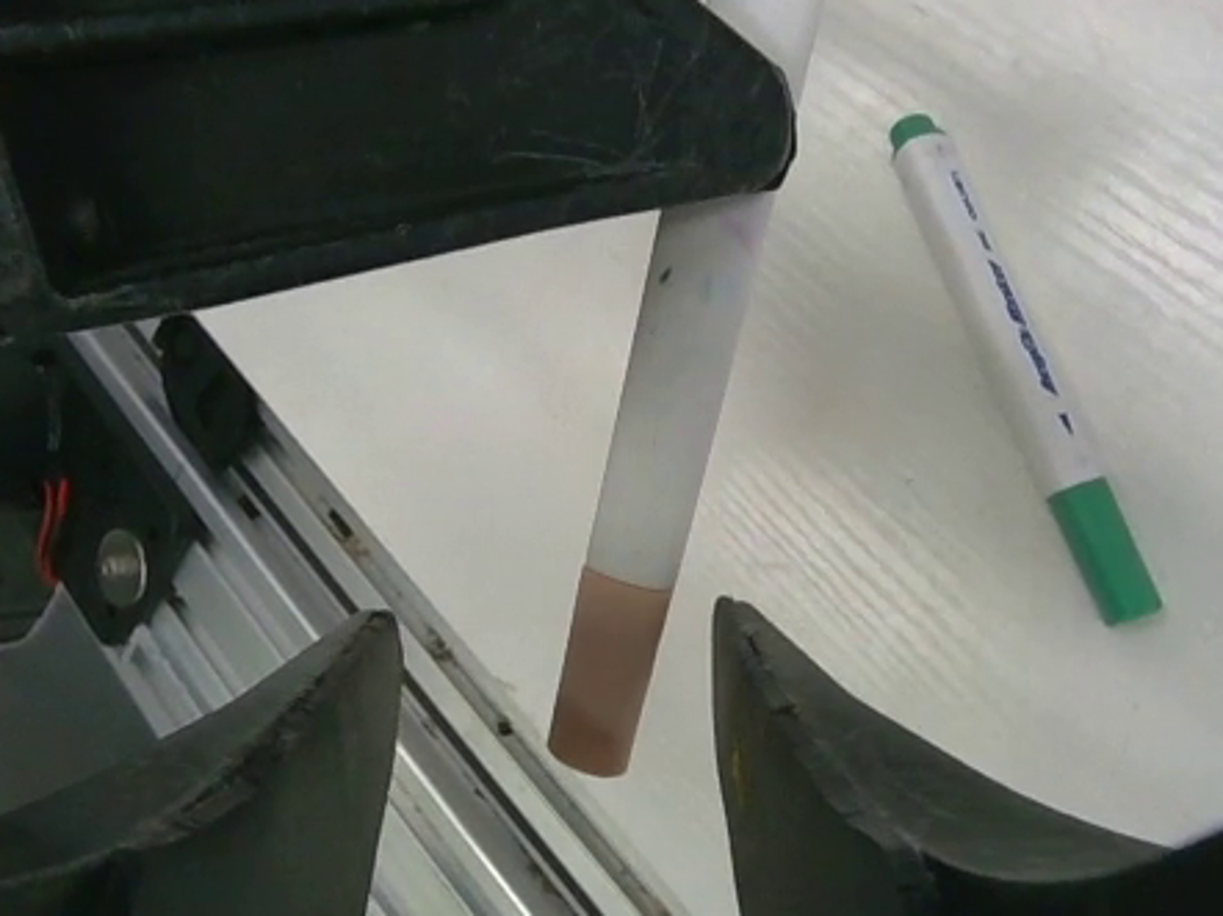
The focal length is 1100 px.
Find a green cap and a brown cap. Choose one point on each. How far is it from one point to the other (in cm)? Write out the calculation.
Green cap: pixel (1088, 510), depth ≈ 22.6 cm
Brown cap: pixel (621, 618), depth ≈ 14.5 cm
Difference in the image plane ≈ 10.0 cm
Depth difference = 22.6 − 14.5 = 8.1 cm
Distance = √(difference in the image plane² + depth difference²) = √(10.0² + 8.1²) = 12.9 cm
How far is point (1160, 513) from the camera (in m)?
0.23
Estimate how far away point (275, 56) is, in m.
0.10
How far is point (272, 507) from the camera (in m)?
0.39
